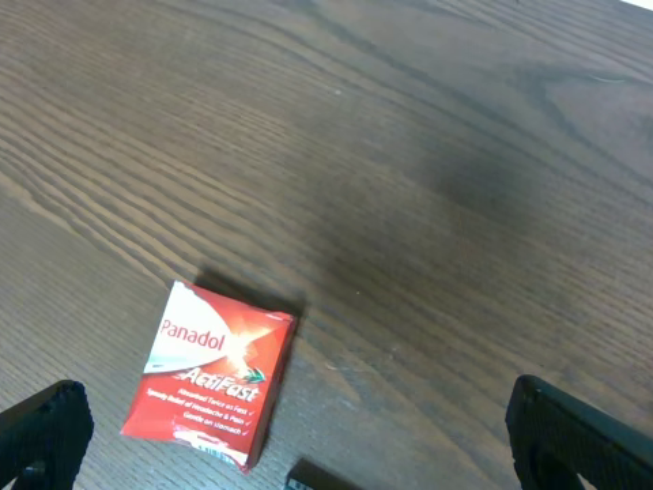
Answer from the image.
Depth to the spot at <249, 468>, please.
9.0 inches
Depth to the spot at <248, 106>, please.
12.6 inches
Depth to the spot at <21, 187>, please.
11.7 inches
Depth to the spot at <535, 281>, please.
11.1 inches
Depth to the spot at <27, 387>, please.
10.1 inches
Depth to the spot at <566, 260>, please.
11.2 inches
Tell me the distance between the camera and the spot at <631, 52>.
13.3 inches
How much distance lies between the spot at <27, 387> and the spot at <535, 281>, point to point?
12.6 inches
